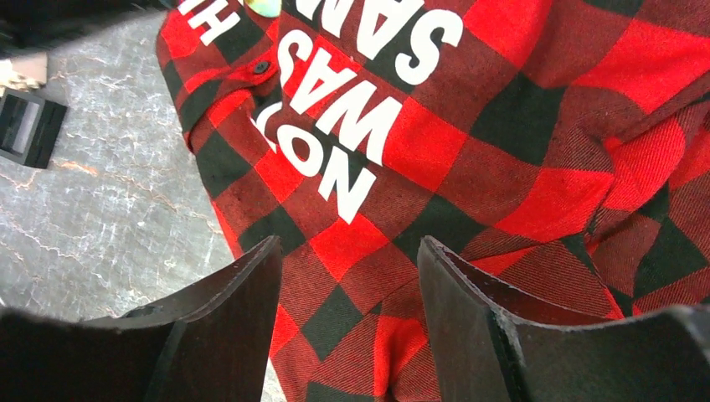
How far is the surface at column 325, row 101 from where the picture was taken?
195 millimetres
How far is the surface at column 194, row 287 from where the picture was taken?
93 millimetres
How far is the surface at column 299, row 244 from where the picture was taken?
219 millimetres
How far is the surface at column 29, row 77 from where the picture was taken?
375 millimetres
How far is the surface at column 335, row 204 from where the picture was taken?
217 millimetres
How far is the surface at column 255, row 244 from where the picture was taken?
232 millimetres
